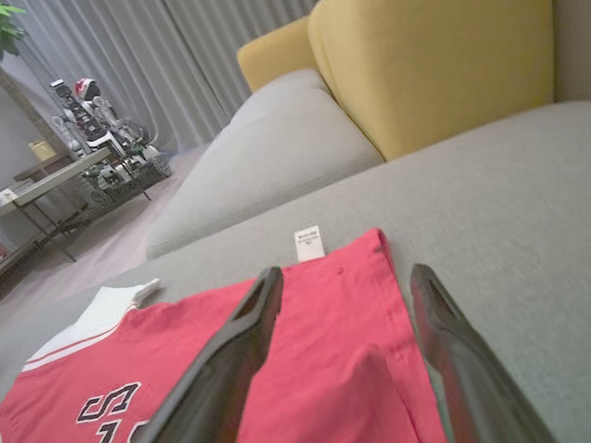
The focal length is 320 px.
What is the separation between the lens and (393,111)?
21.83 inches

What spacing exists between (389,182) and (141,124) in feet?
12.408

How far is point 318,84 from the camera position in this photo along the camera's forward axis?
5.425 ft

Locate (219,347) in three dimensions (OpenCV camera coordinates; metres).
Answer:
(-0.018, 0.030, 0.080)

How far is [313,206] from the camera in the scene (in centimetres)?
42.1

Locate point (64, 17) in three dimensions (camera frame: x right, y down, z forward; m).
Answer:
(-2.104, -1.862, 3.148)

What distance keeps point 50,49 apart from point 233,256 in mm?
4009

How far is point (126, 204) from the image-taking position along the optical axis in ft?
9.029

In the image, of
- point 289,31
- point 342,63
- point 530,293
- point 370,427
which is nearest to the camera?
point 370,427

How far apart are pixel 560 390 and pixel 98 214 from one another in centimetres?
295.1

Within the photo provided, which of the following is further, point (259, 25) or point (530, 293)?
point (259, 25)

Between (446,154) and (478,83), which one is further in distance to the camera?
(478,83)

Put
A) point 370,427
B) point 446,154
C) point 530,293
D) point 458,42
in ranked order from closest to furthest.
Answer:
point 370,427
point 530,293
point 446,154
point 458,42

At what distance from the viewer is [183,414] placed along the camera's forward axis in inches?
2.54

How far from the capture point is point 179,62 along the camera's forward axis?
10.847ft

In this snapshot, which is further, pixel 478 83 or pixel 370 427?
pixel 478 83

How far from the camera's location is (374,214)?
338 millimetres

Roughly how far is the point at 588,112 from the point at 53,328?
75.2 centimetres

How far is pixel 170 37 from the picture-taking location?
3194 millimetres

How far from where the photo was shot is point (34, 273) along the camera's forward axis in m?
2.317

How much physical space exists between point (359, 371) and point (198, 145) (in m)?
3.793

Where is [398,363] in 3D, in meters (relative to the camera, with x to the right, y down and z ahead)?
(0.064, 0.089, 0.195)

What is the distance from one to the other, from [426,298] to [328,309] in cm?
17.1
